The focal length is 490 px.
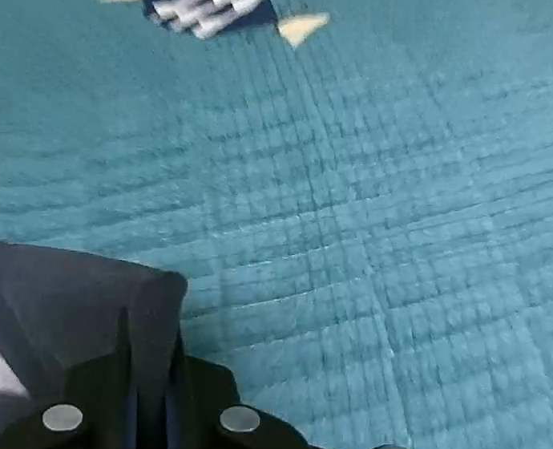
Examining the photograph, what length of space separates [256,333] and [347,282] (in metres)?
0.04

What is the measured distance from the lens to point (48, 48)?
0.30m

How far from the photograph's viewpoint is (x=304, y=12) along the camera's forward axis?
293 mm

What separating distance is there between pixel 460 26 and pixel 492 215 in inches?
5.25

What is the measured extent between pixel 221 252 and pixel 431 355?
101 millimetres

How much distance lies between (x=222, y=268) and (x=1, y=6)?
32.2 cm

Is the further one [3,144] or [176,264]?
[3,144]

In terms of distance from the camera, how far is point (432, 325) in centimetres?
19.2

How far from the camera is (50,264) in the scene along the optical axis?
0.19 metres

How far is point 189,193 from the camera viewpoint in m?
0.23

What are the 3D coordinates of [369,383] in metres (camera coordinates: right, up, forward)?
(0.039, -0.061, 0.183)

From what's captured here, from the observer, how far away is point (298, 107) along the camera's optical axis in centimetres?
25.3

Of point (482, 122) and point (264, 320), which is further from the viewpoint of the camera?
point (482, 122)

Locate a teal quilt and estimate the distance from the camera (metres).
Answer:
(381, 175), 0.229 metres

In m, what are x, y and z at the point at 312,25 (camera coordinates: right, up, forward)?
(0.027, 0.120, 0.286)

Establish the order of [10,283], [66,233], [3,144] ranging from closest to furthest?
[10,283], [66,233], [3,144]

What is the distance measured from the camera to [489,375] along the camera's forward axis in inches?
7.04

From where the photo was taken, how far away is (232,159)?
23.9 cm
